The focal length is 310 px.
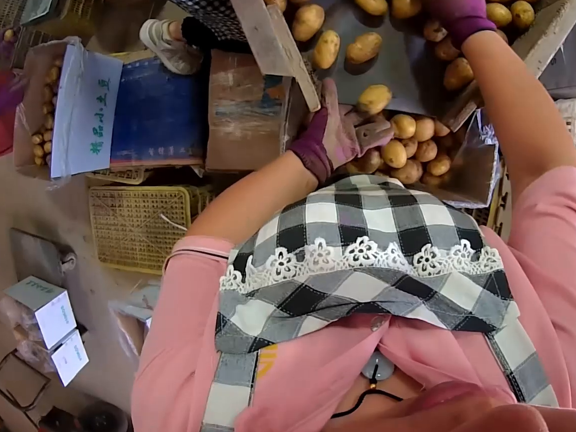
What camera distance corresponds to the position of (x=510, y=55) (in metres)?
0.246

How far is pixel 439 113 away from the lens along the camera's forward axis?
1.493 feet

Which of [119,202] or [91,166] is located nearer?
[91,166]

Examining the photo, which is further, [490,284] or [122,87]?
[122,87]

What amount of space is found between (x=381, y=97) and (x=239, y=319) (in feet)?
1.250

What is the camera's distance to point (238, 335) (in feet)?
0.646

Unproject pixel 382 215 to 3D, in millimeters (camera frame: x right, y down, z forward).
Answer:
(82, 0, 262)

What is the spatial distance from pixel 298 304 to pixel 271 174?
0.208 metres

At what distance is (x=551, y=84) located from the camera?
503 millimetres

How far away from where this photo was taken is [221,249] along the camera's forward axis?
30.9cm

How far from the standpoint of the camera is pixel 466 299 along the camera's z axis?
183 millimetres

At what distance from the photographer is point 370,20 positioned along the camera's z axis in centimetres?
40.3

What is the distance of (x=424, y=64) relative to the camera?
433 mm

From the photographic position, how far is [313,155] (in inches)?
15.35

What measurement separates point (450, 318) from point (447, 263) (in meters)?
0.044

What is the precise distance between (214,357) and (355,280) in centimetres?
10.8

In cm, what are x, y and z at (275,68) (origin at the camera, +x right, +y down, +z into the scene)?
(-1.9, -17.9, 34.7)

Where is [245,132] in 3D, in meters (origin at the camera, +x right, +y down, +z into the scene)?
(-0.124, -0.237, 0.860)

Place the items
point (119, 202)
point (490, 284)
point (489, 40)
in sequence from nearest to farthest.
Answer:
point (490, 284)
point (489, 40)
point (119, 202)

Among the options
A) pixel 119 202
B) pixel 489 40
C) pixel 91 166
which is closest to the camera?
pixel 489 40

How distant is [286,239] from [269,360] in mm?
98

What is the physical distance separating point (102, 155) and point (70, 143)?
0.185 m

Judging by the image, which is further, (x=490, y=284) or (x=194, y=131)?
(x=194, y=131)
